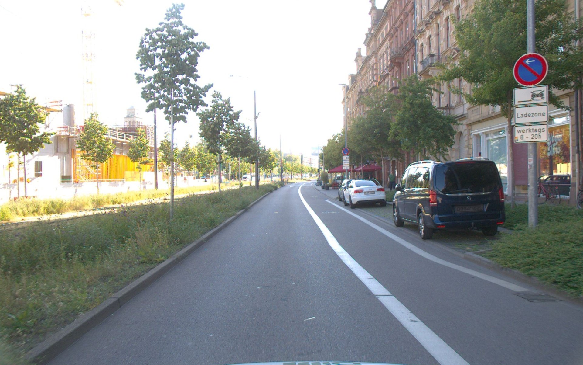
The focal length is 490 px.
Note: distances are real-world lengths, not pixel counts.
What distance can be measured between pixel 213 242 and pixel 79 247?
333 cm

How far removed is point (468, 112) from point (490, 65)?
17.1 m

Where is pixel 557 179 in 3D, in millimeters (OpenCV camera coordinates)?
(10522, -22, 19737)

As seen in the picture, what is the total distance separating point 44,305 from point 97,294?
784mm

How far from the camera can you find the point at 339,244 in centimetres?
1117

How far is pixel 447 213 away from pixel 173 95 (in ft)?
26.2

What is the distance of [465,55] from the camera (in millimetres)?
14153

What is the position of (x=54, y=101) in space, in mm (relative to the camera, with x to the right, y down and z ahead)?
(-29425, -9030, 59723)

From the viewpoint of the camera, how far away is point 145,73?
1415cm

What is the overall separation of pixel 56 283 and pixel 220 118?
695 inches

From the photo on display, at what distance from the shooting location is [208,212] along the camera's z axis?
15.0 metres

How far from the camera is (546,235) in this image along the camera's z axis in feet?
26.2

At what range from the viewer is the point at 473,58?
1394 centimetres

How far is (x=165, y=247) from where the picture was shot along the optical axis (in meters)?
9.03

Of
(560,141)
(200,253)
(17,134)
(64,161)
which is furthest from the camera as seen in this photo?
(64,161)

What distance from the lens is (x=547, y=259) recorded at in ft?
24.2

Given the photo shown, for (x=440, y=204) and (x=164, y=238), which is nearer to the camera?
(x=164, y=238)

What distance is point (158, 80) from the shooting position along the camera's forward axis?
13395mm

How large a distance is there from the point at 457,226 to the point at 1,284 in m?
9.60

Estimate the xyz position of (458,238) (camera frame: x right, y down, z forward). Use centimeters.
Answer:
(386, 133, 1166)

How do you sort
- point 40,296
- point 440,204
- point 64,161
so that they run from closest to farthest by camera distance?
point 40,296, point 440,204, point 64,161

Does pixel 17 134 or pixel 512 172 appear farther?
pixel 512 172

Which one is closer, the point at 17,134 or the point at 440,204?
the point at 440,204
